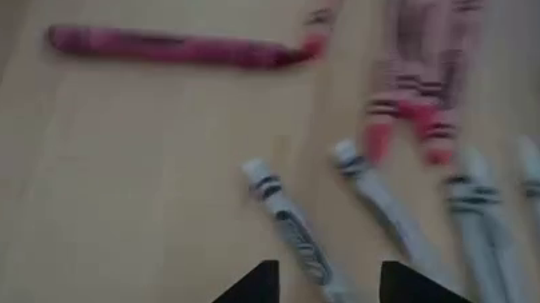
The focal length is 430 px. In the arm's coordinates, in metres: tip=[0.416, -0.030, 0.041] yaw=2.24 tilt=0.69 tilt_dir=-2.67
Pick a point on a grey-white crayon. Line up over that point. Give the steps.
Grey-white crayon: pixel (328, 276)
Spot straight below the gripper: (306, 300)
Error right in the image ~ 0.007 m
Error up in the image ~ 0.009 m
Image right, in the arm's axes = (cos(yaw), sin(yaw)) = (cos(2.24), sin(2.24)) = (-0.620, 0.784)
Image up, in the arm's axes = (-sin(yaw), cos(yaw)) = (-0.784, -0.620)
Move = error right * image right + error up * image up = 0.007 * (-0.620, 0.784) + 0.009 * (-0.784, -0.620) = (-0.011, 0.000) m
New position = tip + move = (0.416, -0.030) + (-0.011, 0.000) = (0.405, -0.030) m
Distance to move = sqrt((-0.011)**2 + 0.000**2) = 0.011 m
Lined up before moving (within 0.02 m)? 0.011 < 0.02, so yes
